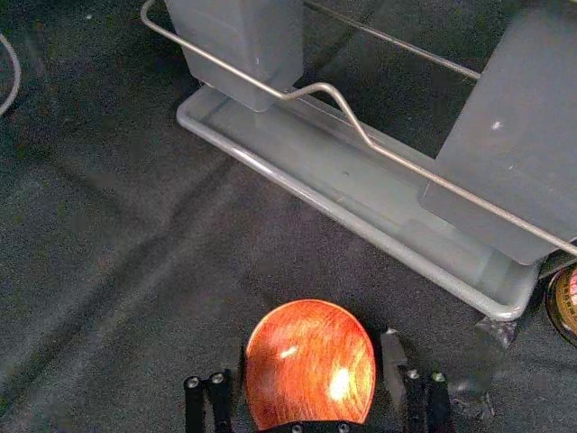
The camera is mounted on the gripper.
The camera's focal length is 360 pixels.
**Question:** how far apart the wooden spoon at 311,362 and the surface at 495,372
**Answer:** 0.097 m

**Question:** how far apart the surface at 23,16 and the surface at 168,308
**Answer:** 0.284 m

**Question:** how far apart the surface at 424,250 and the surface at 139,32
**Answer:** 0.278 m

